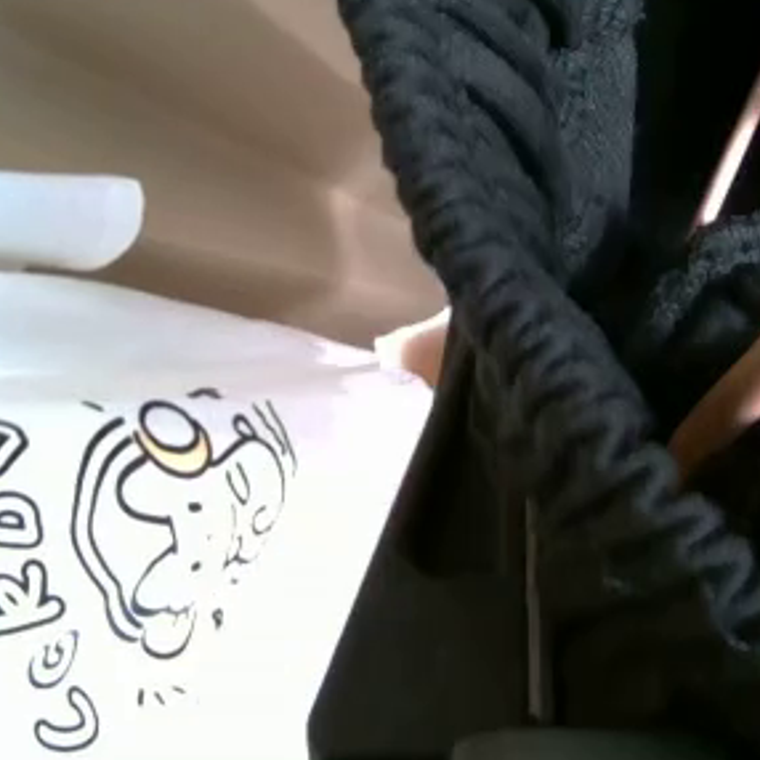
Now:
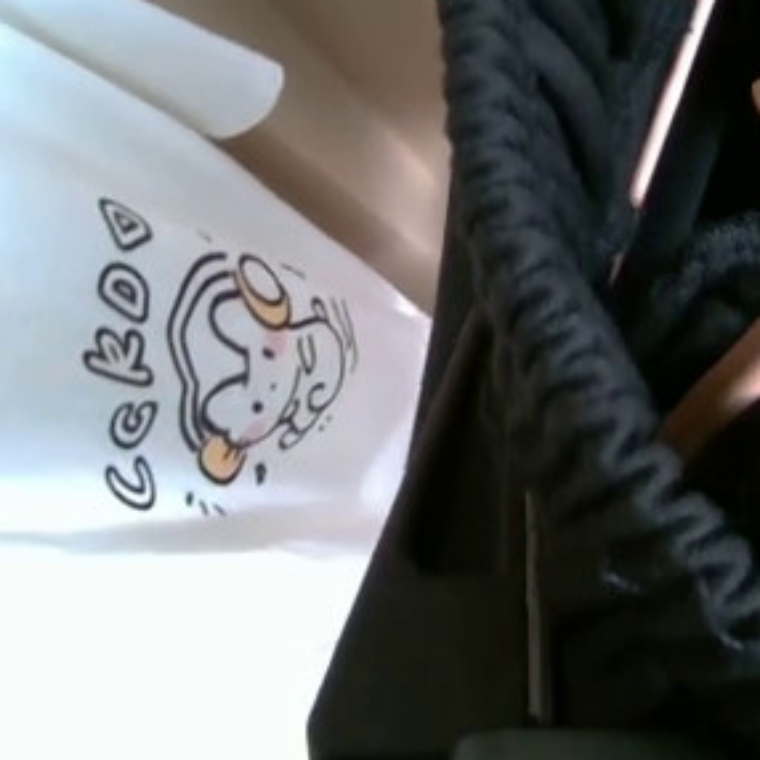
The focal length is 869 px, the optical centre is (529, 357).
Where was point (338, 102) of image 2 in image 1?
[221, 166]
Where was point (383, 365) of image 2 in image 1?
[327, 451]
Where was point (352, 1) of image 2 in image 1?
[209, 66]
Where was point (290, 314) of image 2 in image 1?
[211, 450]
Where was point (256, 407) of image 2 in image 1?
[194, 567]
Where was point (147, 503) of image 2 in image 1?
[90, 737]
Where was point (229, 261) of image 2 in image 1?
[128, 423]
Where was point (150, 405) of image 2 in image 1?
[69, 634]
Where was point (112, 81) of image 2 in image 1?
out of view
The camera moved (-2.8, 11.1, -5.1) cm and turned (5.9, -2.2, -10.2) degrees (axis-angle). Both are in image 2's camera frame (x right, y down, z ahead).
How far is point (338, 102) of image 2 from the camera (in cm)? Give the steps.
In image 1: (221, 166)
Lens distortion: small
Without the rotation = (221, 166) rotated by (-5.9, 2.2, 10.2) degrees = (293, 213)
Disparity in y = 213 − 102 = 111 px
Pixels from centre = 213 − 357 = -144 px
Depth = (focal length × move down − pixels from centre × move ahead) / disparity = (869 × 11.1 − (-144) × (-5.1)) / 111 = (9645.9 − 734.4) / 111 = 8911.5 / 111 = 80.3 cm
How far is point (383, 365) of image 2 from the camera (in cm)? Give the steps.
In image 1: (327, 451)
Lens distortion: small
Without the rotation = (327, 451) rotated by (-5.9, 2.2, 10.2) degrees = (338, 506)
Disparity in y = 506 − 365 = 141 px
Pixels from centre = 506 − 357 = 149 px
Depth = (focal length × move down − pixels from centre × move ahead) / disparity = (869 × 11.1 − 149 × (-5.1)) / 141 = (9645.9 − (-759.9)) / 141 = 10405.8 / 141 = 73.8 cm
